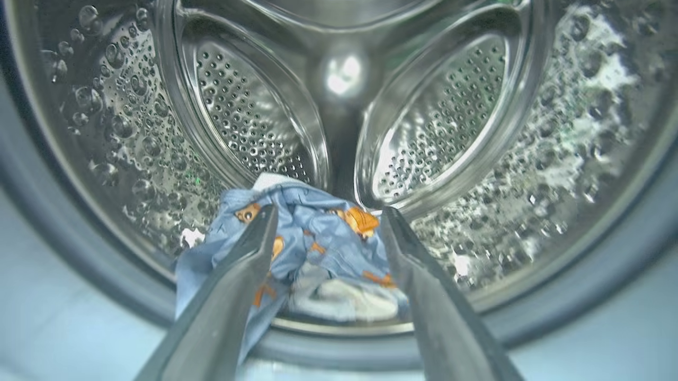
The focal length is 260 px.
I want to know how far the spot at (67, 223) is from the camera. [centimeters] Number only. 15.9
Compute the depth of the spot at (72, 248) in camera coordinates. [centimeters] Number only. 15.6
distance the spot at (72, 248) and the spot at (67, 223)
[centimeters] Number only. 1.7
